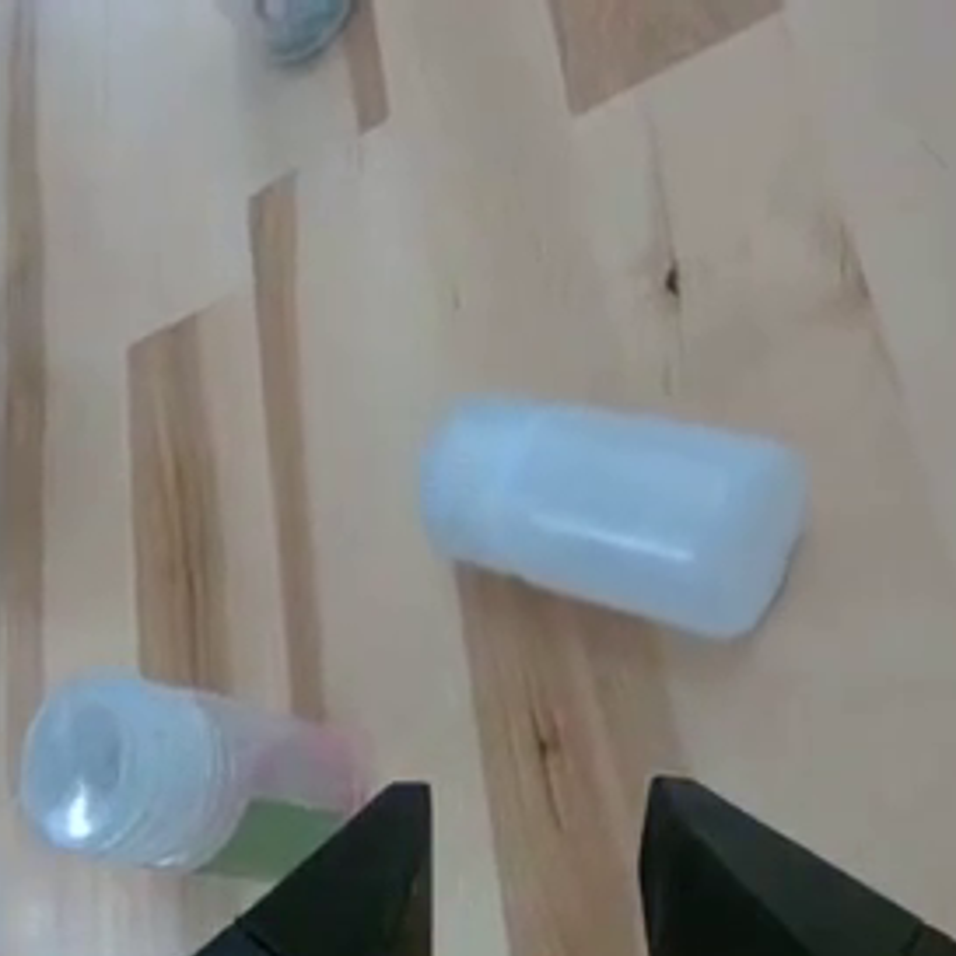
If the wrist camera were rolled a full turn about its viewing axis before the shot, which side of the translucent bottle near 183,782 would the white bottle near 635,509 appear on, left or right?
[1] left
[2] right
2
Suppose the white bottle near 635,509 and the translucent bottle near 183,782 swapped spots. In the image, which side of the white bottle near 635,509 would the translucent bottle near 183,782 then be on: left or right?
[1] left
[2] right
2
